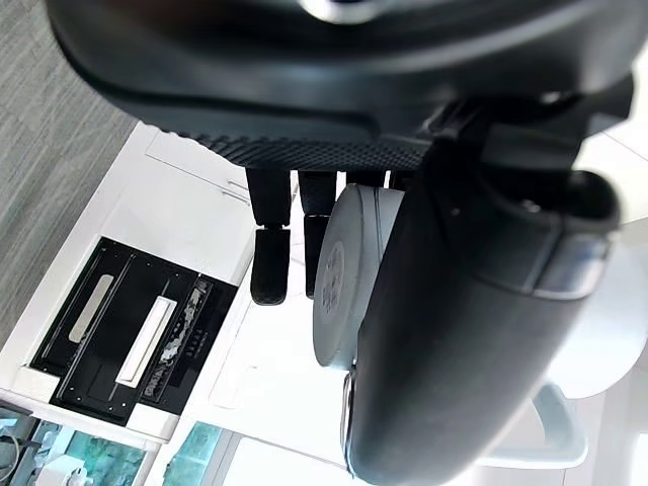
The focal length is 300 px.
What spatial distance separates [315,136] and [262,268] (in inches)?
3.95

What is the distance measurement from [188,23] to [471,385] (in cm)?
6.4

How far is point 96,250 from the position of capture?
1.258m

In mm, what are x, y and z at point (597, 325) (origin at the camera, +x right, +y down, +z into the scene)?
(79, 21, 92)

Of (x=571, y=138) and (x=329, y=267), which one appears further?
(x=329, y=267)

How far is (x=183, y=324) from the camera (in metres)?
1.272

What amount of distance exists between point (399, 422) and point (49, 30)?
1.369 metres

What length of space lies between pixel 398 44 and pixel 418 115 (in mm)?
12

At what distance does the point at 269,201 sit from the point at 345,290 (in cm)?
7.1

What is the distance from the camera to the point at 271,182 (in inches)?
5.23

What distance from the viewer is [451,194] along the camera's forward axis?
0.138 ft

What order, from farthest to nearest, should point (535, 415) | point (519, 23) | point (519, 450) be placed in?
1. point (535, 415)
2. point (519, 450)
3. point (519, 23)

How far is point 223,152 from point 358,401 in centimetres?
7.9

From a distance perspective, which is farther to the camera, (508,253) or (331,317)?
(331,317)

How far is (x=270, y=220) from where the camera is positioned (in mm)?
151

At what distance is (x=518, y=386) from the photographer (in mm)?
47

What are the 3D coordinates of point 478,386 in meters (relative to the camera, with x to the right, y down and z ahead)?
(0.022, 0.020, 0.048)

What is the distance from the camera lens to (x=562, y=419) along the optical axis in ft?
0.305

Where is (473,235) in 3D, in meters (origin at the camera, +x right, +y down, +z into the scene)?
(0.018, -0.003, 0.040)

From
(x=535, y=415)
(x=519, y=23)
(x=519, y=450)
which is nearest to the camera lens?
(x=519, y=23)

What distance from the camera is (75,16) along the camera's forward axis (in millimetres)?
39

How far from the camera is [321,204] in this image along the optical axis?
0.147 m
